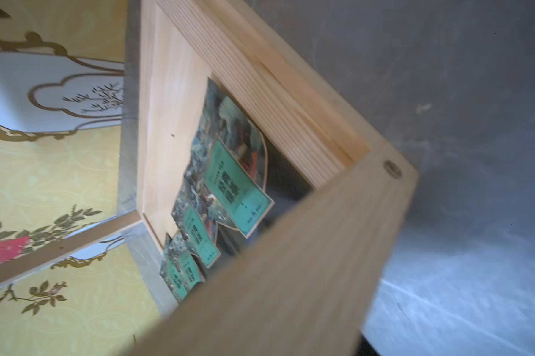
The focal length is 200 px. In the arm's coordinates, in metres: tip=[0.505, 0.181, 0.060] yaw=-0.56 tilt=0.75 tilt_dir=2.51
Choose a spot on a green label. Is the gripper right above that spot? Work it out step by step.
Green label: at (246, 203)
Where the gripper would land: (312, 237)
Error right in the picture ≈ -0.043 m
Error up in the picture ≈ 0.014 m
Picture right, in the arm's axes = (cos(yaw), sin(yaw)) = (cos(-0.56), sin(-0.56)) = (0.847, -0.531)
Picture up, in the arm's axes = (-sin(yaw), cos(yaw)) = (0.531, 0.847)
Move = error right × picture right + error up × picture up = -0.043 × (0.847, -0.531) + 0.014 × (0.531, 0.847) = (-0.029, 0.035) m
New position = tip + move = (0.505, 0.181) + (-0.029, 0.035) = (0.476, 0.216) m
Length of the move = √((-0.029)² + 0.035²) = 0.045 m
Lined up (within 0.02 m)? 0.045 ≥ 0.02, so no
